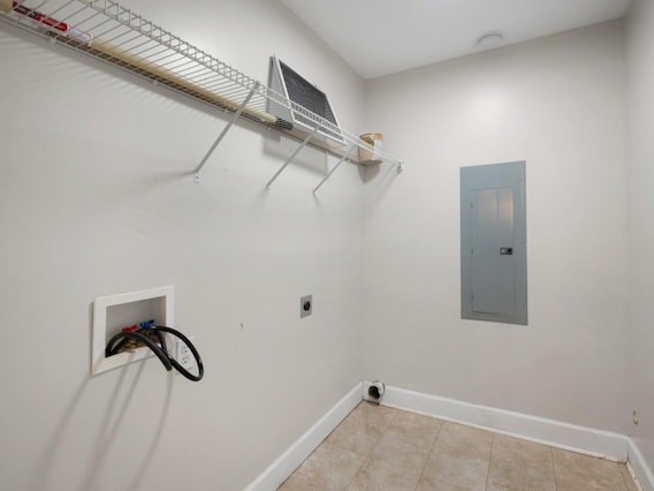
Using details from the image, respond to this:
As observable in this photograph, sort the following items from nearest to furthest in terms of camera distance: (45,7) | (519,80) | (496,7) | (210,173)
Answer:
(45,7) → (210,173) → (496,7) → (519,80)

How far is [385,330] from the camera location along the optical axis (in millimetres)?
2588

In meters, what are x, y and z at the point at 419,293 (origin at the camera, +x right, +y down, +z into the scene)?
(0.68, 0.35, 2.45)

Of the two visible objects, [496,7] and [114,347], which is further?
[496,7]

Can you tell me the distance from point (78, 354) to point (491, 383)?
7.41 ft

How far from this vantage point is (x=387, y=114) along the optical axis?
2.58m

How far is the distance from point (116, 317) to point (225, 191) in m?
0.62

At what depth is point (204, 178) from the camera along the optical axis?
1.37 meters

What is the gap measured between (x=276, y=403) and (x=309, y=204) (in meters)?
1.10

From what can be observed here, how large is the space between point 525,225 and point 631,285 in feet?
2.06

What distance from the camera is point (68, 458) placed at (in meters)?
0.98

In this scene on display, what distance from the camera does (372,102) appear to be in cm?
265

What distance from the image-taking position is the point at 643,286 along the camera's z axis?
1.67m

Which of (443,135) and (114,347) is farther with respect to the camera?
(443,135)

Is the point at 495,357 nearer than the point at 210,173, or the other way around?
the point at 210,173

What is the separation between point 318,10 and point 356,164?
989 millimetres

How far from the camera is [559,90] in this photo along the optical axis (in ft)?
6.61

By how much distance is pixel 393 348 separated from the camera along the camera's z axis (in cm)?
256

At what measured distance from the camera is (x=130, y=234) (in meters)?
1.13

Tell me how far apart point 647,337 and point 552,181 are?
3.18 feet

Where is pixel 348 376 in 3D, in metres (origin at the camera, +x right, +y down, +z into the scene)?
(0.16, 0.95, 2.48)

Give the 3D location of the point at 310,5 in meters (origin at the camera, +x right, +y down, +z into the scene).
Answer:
(-0.09, -1.28, 1.82)

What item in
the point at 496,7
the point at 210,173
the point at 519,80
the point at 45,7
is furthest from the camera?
the point at 519,80
